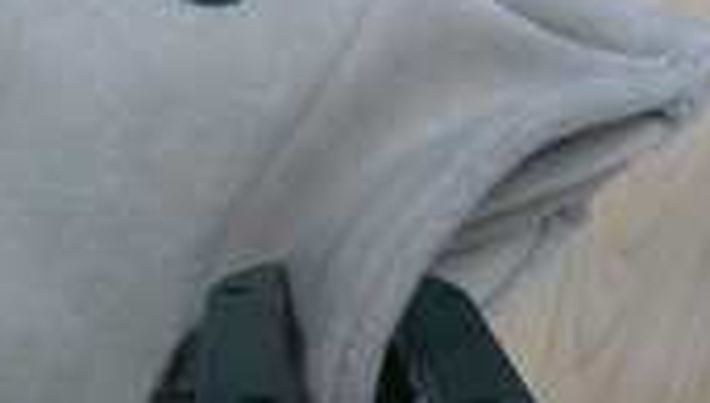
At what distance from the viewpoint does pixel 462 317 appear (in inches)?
3.81

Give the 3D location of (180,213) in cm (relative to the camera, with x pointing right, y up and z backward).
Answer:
(-2.6, -0.2, -13.4)

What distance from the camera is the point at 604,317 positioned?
12.14 inches

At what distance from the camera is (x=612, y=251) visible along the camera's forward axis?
325 millimetres

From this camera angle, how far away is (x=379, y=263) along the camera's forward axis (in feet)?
0.31

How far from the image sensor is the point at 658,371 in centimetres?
29.7

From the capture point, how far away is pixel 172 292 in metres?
0.13

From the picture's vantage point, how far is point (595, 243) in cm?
32.7

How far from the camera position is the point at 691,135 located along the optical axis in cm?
35.7

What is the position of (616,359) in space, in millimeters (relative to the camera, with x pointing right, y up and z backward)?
(83, -52, -299)

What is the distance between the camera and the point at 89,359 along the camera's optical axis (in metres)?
0.12

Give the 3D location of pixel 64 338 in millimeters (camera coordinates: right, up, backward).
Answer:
(-42, -20, -126)
